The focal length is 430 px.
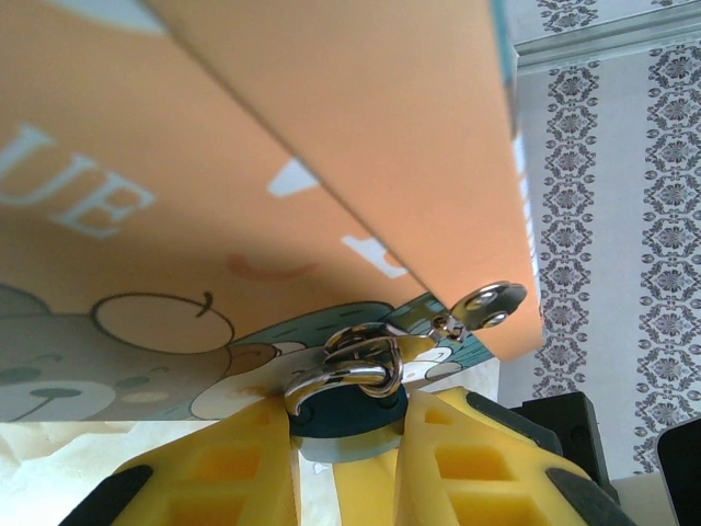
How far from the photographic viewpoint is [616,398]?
0.603m

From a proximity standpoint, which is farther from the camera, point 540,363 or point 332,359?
point 540,363

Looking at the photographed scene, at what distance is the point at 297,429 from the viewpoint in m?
0.076

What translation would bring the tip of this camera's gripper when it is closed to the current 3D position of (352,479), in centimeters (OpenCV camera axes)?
(0.1, 2.0, 1.5)

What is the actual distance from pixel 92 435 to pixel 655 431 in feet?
2.245

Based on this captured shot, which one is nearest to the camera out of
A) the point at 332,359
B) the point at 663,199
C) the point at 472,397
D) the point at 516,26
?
the point at 332,359

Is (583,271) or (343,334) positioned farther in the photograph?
(583,271)

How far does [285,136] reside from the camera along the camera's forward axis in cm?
3.9

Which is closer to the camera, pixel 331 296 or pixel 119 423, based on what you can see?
pixel 331 296

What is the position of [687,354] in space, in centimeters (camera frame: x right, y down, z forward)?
(45.7, 11.7, 56.6)

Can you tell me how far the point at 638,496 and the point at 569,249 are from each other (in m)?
0.577

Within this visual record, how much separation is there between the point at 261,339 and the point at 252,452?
19 mm

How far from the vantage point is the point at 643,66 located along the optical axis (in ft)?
2.042

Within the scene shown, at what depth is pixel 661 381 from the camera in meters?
0.577

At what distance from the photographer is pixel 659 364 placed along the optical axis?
0.580m

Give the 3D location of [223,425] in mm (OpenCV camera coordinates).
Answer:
(-22, 29, 78)

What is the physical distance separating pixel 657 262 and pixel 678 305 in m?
0.062

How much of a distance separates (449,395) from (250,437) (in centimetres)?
7.1

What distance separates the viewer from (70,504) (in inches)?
5.64

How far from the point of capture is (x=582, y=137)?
2.160ft

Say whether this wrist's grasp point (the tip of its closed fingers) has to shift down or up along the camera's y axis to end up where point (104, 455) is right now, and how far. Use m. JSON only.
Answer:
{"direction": "down", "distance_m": 0.033}

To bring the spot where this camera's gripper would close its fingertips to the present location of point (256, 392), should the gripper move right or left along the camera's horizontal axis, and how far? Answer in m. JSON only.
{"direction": "left", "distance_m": 0.020}

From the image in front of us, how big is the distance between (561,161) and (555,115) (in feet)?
0.251

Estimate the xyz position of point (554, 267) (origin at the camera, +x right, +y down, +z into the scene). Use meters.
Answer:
(0.326, 0.002, 0.662)

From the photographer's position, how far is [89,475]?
0.484 ft

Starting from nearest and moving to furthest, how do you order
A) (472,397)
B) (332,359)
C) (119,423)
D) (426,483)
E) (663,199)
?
(426,483) < (332,359) < (472,397) < (119,423) < (663,199)

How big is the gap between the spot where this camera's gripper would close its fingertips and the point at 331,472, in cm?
20.1
